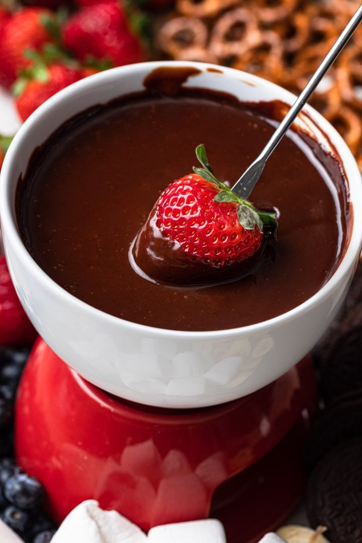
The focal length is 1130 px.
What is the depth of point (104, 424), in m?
0.381
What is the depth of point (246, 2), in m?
0.535
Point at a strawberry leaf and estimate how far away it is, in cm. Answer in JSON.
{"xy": [228, 195], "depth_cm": 32.3}
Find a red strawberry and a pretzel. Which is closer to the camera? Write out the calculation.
Red strawberry: pixel (200, 231), depth: about 32.3 cm
Pretzel: pixel (182, 35), depth: about 54.3 cm
Comparison: 32.3 < 54.3
Answer: red strawberry
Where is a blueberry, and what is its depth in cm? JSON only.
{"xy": [23, 490], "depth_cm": 40.0}
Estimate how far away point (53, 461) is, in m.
0.398
